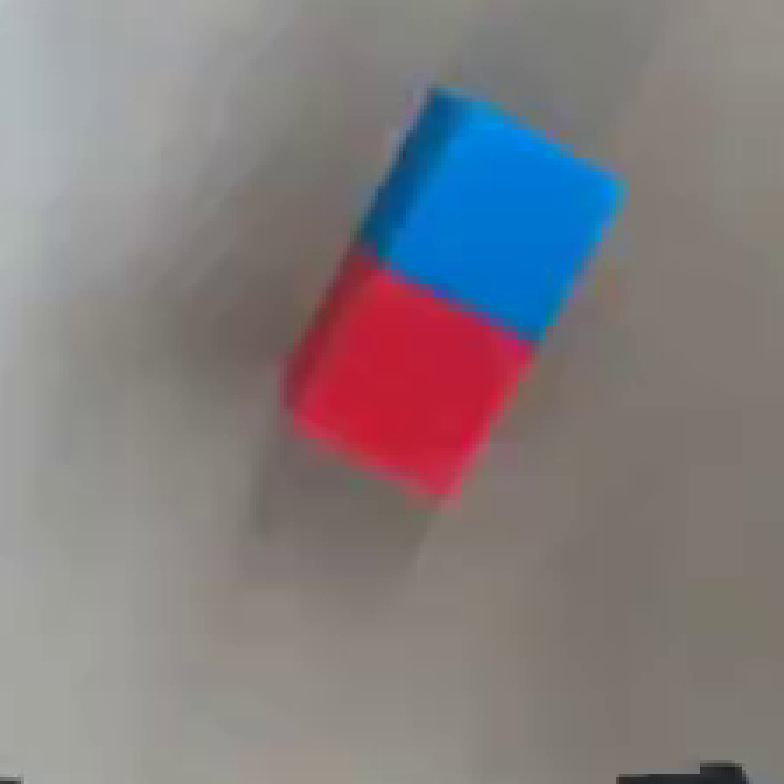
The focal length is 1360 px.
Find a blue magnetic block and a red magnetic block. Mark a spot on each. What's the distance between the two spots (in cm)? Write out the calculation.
Blue magnetic block: pixel (488, 211), depth ≈ 24.9 cm
Red magnetic block: pixel (400, 379), depth ≈ 25.4 cm
Offset across the image ≈ 3.5 cm
Depth offset = 25.4 - 24.9 = 0.5 cm
Total distance = sqrt(offset across the image^2 + depth offset^2) = sqrt(3.5^2 + 0.5^2) = 3.5 cm
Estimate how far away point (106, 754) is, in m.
0.299
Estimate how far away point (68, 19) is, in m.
0.260
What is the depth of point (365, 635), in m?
0.304
